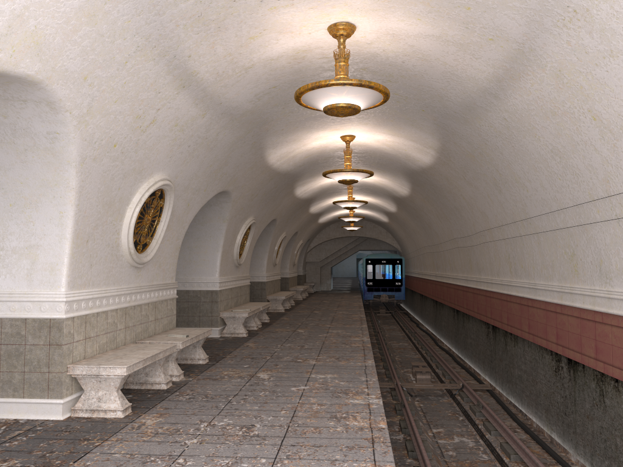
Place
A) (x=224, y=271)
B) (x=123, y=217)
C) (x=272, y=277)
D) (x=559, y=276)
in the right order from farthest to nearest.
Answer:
1. (x=272, y=277)
2. (x=224, y=271)
3. (x=559, y=276)
4. (x=123, y=217)

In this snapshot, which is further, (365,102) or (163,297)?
(163,297)

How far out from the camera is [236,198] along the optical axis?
1073 centimetres

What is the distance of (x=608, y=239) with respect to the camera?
5.71 metres

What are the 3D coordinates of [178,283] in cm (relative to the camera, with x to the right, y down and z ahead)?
(-279, 105, 1133)

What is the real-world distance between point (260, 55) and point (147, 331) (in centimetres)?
398

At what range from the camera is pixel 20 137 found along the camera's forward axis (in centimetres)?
477

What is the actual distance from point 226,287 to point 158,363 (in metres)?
5.33

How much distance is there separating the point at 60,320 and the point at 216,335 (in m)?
6.08

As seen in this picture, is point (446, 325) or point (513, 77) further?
point (446, 325)

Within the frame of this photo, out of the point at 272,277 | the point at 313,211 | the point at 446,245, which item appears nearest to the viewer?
the point at 446,245

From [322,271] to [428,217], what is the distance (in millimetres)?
16516

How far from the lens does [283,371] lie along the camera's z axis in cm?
760

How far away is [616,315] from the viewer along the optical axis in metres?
5.69

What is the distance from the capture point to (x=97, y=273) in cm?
594

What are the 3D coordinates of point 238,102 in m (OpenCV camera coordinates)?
(-0.95, -1.71, 7.02)

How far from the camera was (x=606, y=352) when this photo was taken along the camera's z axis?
5909mm

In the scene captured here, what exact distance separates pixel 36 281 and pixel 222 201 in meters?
5.42

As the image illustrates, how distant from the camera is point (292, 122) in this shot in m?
8.90

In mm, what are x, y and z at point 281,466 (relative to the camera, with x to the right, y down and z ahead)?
(-223, 1728, 3996)

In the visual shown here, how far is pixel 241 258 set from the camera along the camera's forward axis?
13.1m

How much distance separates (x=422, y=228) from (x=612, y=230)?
12706 mm

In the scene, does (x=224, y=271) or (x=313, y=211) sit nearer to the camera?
(x=224, y=271)
